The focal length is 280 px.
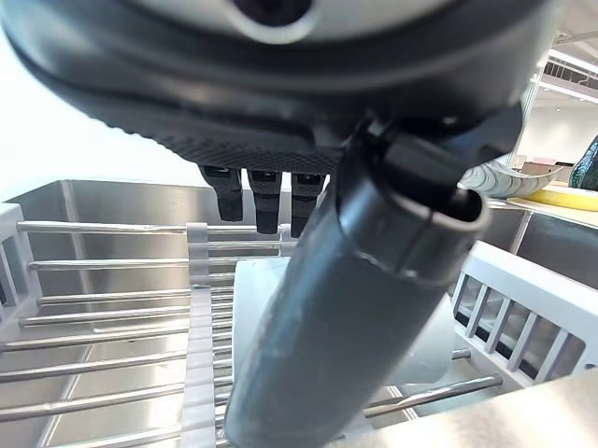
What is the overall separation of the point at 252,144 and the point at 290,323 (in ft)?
0.14

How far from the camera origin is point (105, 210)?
13.80 inches

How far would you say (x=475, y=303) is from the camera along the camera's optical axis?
23.5cm

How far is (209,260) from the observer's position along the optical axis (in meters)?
0.29

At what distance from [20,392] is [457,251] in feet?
0.89

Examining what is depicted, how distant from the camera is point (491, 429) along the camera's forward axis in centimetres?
9.9

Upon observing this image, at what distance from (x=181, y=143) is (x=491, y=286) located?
0.24 meters

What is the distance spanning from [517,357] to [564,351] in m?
0.03

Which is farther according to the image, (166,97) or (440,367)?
(440,367)

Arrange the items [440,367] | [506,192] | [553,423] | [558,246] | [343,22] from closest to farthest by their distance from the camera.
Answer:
[343,22]
[553,423]
[440,367]
[558,246]
[506,192]

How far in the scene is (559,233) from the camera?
1.637 ft

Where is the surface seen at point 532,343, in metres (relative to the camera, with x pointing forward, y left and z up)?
(0.195, -0.152, -0.075)

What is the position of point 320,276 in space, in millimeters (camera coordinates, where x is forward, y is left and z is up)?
(61, -2, -9)

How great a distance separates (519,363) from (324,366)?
208 mm

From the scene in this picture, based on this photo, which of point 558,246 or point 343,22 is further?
point 558,246

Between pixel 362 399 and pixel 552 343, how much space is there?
0.19 m

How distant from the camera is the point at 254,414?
8.2 cm

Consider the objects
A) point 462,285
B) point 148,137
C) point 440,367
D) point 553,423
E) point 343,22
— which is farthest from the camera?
point 462,285

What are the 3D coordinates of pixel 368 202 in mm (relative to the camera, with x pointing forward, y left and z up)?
(52, -10, 6)

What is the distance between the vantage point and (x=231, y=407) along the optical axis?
0.309 ft

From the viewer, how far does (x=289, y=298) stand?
0.07 metres

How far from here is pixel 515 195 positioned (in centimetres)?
65.5

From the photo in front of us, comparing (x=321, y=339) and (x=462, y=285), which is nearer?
(x=321, y=339)
